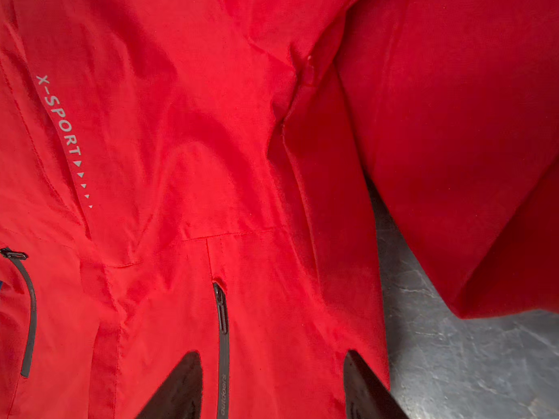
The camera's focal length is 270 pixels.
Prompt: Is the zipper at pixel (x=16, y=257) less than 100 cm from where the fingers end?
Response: yep

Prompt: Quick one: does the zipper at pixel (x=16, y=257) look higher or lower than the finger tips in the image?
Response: higher

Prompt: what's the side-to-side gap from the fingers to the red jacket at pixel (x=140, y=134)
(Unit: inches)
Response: left 3.6 in

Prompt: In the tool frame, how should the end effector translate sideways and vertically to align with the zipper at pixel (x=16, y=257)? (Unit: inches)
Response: left 12.8 in, down 4.2 in

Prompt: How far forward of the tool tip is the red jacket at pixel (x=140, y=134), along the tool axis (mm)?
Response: 123 mm

